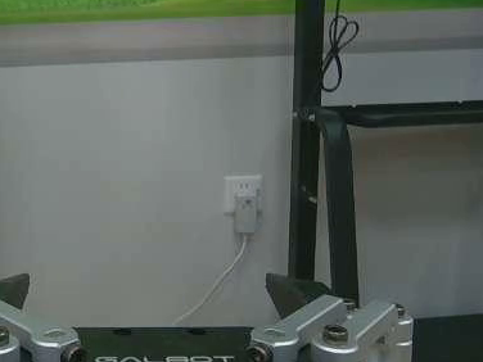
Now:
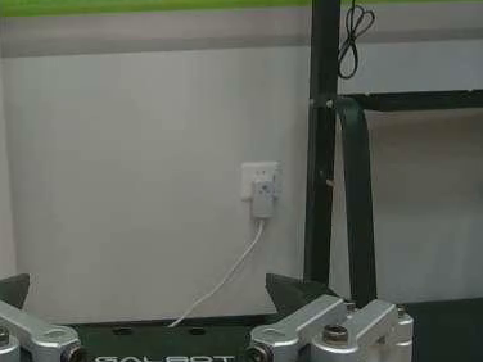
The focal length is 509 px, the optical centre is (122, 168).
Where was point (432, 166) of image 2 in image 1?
[421, 179]
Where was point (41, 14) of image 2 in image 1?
[16, 22]
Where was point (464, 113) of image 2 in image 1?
[454, 125]
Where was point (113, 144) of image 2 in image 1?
[91, 156]
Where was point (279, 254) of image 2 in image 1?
[263, 270]
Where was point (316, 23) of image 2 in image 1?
[299, 33]
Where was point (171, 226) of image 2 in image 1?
[151, 241]
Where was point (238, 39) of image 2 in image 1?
[220, 48]
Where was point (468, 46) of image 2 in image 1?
[458, 57]
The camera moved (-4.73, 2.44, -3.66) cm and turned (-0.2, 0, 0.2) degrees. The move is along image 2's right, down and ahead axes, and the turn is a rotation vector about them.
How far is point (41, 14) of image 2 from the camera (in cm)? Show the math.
In image 1: (16, 22)
Lens distortion: small
Without the rotation = (16, 22) rotated by (0.2, 0, -0.2) degrees = (15, 20)
Parallax in x = 15 - 41 = -26 px
Pixels from centre = 15 - 122 = -107 px
Depth = (focal length * move right - pixels from centre * move ahead) / parallax = (509 * (-4.73) - (-107) * (-3.66)) / (-26) = (-2407.57 - 391.62) / (-26) = -2799.19 / (-26) = 107.7 cm
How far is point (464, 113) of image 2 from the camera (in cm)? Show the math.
In image 1: (454, 125)
Lens distortion: too large to triangulate
Depth by eye: about 115.4 cm
